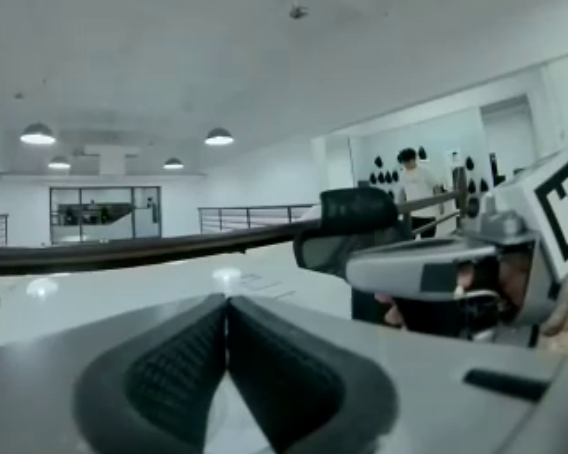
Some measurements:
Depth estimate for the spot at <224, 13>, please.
Its depth is about 2.47 meters.
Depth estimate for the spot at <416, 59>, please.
Its depth is about 2.74 meters.
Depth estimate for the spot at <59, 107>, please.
Its depth is about 3.35 meters.
